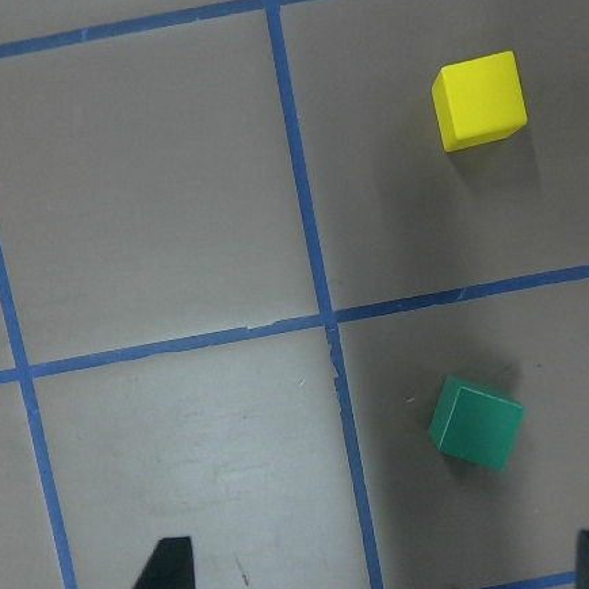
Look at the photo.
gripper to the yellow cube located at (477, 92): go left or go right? I'd say right.
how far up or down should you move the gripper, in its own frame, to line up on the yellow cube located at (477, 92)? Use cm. It's 18.3 cm up.
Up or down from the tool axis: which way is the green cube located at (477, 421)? You'd move down.
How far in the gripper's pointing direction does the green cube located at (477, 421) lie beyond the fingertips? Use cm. 27.4 cm more.
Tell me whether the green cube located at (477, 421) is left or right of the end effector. Pretty sure it's right.
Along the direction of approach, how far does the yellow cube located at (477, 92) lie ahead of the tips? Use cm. 27.9 cm from the fingertips.
